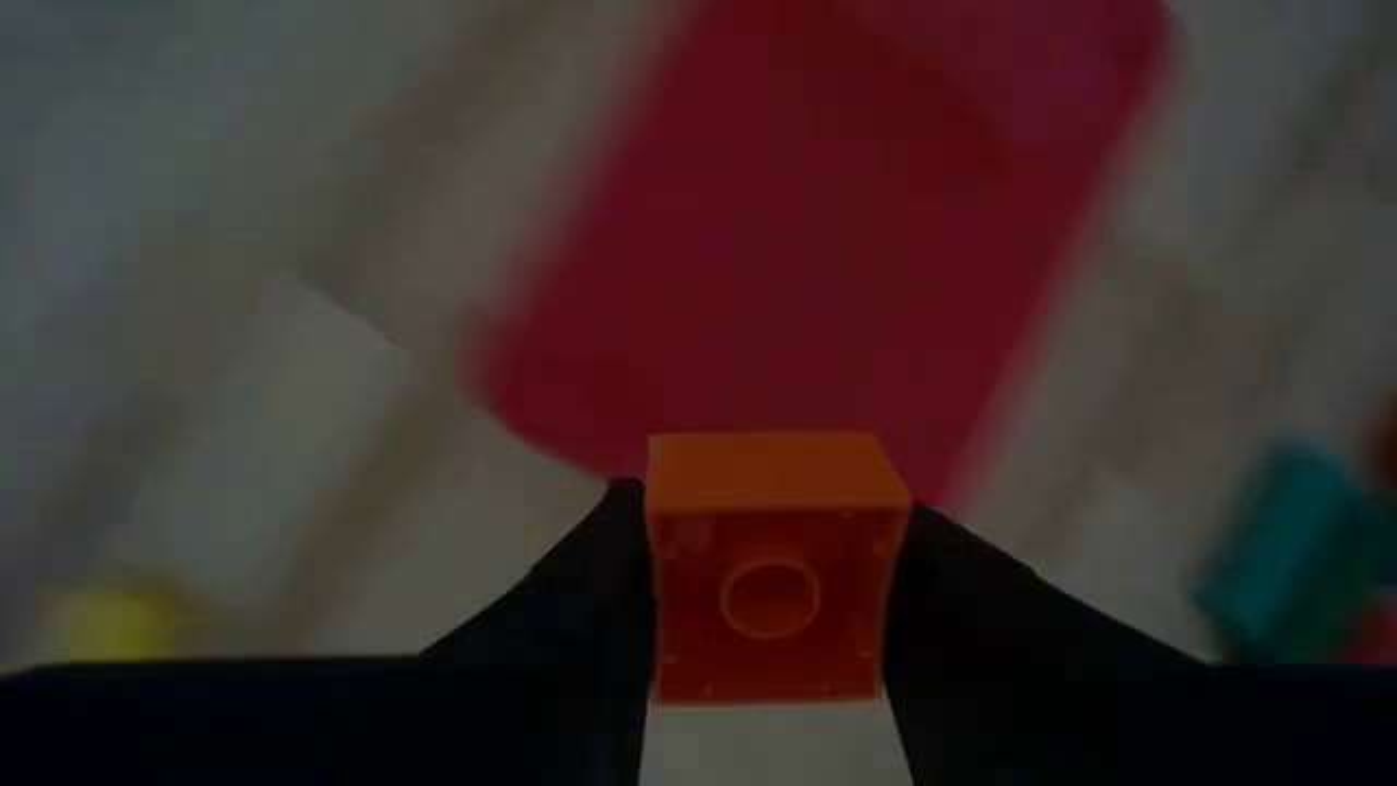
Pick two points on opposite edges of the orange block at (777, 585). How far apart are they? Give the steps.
True span ≈ 3.5 cm
Opposite edges: (777, 433), (777, 701)
Span in pixels = 701 - 433 = 268 px
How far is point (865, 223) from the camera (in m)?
0.246
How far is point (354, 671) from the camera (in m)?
0.035
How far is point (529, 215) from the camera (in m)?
0.230
